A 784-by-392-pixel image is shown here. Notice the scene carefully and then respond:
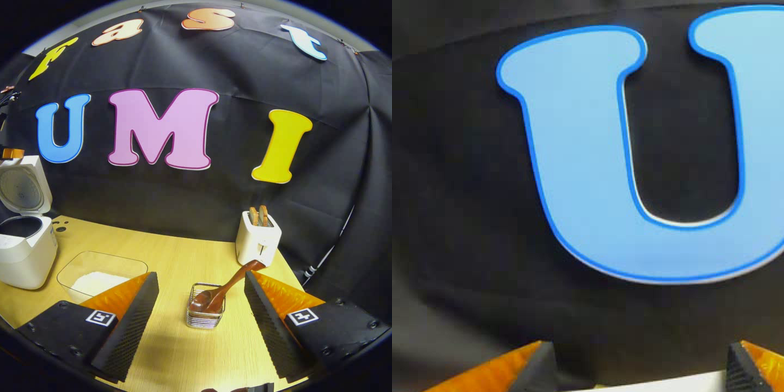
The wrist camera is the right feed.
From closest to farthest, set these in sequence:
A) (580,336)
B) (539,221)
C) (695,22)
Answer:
1. (695,22)
2. (539,221)
3. (580,336)

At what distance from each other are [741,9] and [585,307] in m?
0.433

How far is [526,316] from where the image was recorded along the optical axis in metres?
0.499

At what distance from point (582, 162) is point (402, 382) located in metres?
0.586

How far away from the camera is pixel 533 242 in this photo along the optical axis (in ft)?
1.445

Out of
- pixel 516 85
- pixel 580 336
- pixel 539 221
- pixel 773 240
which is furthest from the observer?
pixel 580 336

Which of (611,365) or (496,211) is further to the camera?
(611,365)

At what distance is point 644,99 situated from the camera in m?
0.339

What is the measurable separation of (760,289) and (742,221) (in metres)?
0.103

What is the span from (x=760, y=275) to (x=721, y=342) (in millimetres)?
134

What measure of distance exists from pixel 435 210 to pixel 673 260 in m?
0.336

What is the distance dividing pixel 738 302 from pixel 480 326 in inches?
16.04

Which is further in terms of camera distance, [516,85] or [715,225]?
[516,85]

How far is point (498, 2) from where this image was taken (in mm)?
367

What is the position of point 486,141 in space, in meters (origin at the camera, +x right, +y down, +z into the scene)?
(-0.124, -0.073, 0.420)

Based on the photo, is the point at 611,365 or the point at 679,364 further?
the point at 611,365

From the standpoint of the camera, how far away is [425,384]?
559mm

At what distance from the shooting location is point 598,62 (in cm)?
34.1

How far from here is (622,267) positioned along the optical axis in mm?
390

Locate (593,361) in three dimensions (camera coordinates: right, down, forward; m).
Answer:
(0.001, 0.291, 0.508)

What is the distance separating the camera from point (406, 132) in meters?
0.468

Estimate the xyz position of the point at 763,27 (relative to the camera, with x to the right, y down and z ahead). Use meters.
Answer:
(0.157, -0.180, 0.272)

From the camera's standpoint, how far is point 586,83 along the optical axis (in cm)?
35.2
